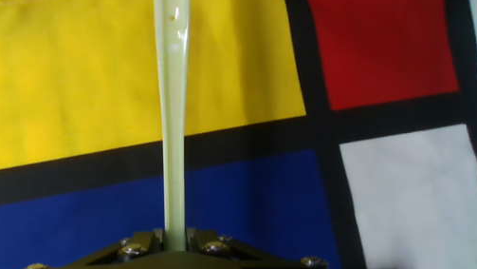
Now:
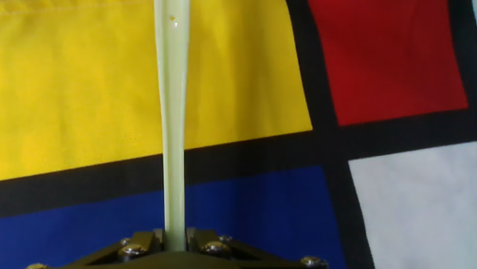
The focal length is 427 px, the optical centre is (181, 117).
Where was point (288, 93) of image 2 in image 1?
[283, 79]
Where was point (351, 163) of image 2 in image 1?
[342, 146]
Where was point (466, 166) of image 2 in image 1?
[452, 148]
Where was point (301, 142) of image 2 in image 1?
[295, 127]
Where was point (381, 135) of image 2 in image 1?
[372, 119]
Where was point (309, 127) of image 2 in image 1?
[303, 113]
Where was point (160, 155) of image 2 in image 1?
[160, 143]
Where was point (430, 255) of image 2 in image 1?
[414, 232]
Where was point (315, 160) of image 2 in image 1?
[308, 144]
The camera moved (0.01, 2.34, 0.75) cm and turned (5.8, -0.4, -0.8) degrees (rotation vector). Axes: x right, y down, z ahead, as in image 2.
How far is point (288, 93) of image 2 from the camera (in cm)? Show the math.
Same point in image 1: (283, 79)
Lens distortion: small
Without the rotation = (283, 79) rotated by (-5.8, 0.4, 0.8) degrees = (286, 124)
Disparity in y = 124 - 93 = 31 px
Pixels from centre = 124 - 117 = 7 px
Depth = (focal length · move down - pixels from centre · move ahead) / disparity = (427 · 2.34 - 7 · 0.75) / 31 = (999.18 - 5.25) / 31 = 993.93 / 31 = 32.1 cm
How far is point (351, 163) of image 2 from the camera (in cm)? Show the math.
Same point in image 1: (342, 146)
Lens distortion: small
Without the rotation = (342, 146) rotated by (-5.8, 0.4, 0.8) degrees = (347, 192)
Disparity in y = 192 - 163 = 29 px
Pixels from centre = 192 - 117 = 75 px
Depth = (focal length · move down - pixels from centre · move ahead) / disparity = (427 · 2.34 - 75 · 0.75) / 29 = (999.18 - 56.25) / 29 = 942.93 / 29 = 32.5 cm
